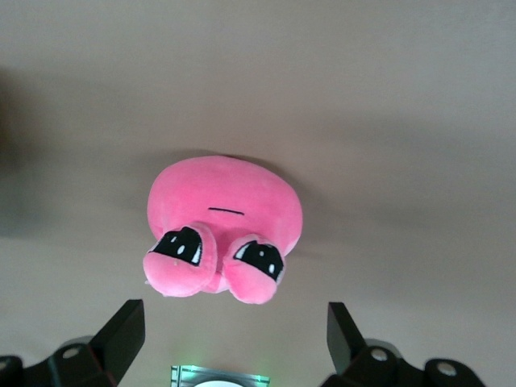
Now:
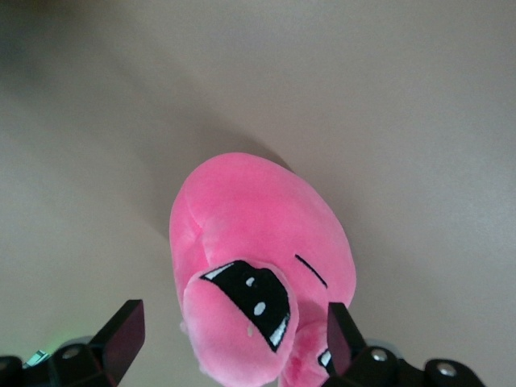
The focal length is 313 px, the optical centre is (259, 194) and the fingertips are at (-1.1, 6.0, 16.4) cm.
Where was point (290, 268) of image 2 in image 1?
[207, 217]
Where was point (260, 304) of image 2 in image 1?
[181, 247]
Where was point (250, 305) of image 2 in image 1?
[174, 251]
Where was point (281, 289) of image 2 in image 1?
[193, 232]
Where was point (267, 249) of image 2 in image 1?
[188, 215]
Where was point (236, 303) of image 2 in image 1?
[165, 254]
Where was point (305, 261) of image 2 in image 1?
[217, 208]
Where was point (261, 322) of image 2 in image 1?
[183, 255]
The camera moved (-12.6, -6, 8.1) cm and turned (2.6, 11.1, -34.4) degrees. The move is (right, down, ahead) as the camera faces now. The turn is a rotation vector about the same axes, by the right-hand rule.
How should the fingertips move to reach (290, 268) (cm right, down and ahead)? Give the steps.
In image 1: (207, 217)
Lens distortion: small
With the camera's turn undone = (207, 217) rotated by (-2.6, -11.1, 34.4) degrees = (137, 178)
Parallax in x = 137 − 290 = -153 px
Pixels from centre = 137 − 259 = -122 px
Depth = (focal length × move right − pixels from centre × move ahead) / parallax = (313 × (-12.6) − (-122) × 8.1) / (-153) = (-3943.8 − (-988.2)) / (-153) = -2955.6 / (-153) = 19.3 cm
Right of the camera = (x − centre x) × depth / focal length = (290 − 259) × 19.3 / 313 = 1.9 cm
Down from the camera = (y − centre y) × depth / focal length = (268 − 194) × 19.3 / 313 = 4.6 cm
From the fingertips = (right, down, depth) − fingertips = (1.9, 4.6, 19.3) − (-1.1, 6.0, 16.4) = (3.0, -1.4, 2.9) cm
Between the fingers? no
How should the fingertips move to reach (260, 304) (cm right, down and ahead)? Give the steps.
In image 1: (181, 247)
Lens distortion: small
With the camera's turn undone = (181, 247) rotated by (-2.6, -11.1, 34.4) degrees = (93, 189)
Parallax in x = 93 − 260 = -167 px
Pixels from centre = 93 − 259 = -166 px
Depth = (focal length × move right − pixels from centre × move ahead) / parallax = (313 × (-12.6) − (-166) × 8.1) / (-167) = (-3943.8 − (-1344.6)) / (-167) = -2599.2 / (-167) = 15.6 cm
Right of the camera = (x − centre x) × depth / focal length = (260 − 259) × 15.6 / 313 = 0.0 cm
Down from the camera = (y − centre y) × depth / focal length = (304 − 194) × 15.6 / 313 = 5.5 cm
From the fingertips = (right, down, depth) − fingertips = (0.0, 5.5, 15.6) − (-1.1, 6.0, 16.4) = (1.1, -0.5, -0.8) cm
Between the fingers? yes
